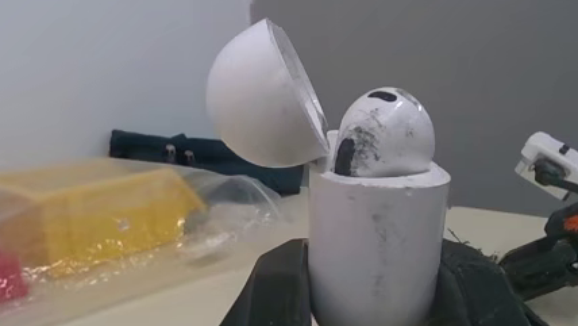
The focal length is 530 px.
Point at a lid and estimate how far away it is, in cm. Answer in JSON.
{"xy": [265, 111], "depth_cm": 7.7}
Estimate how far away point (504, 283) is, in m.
0.07
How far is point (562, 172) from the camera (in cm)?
34.7
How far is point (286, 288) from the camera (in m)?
0.08
